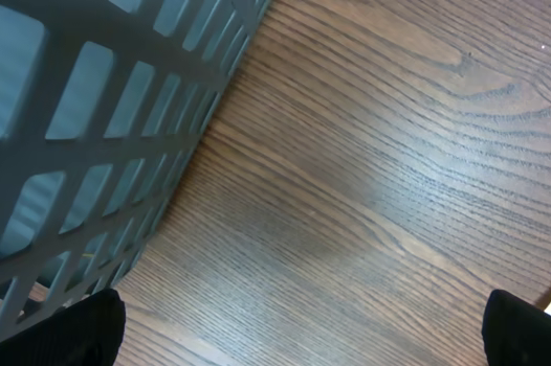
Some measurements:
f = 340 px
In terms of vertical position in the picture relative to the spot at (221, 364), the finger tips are further up.
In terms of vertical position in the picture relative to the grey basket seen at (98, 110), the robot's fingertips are further down.
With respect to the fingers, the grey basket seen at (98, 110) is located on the left.
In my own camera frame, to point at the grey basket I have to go up.
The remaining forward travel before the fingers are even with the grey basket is 3 cm.
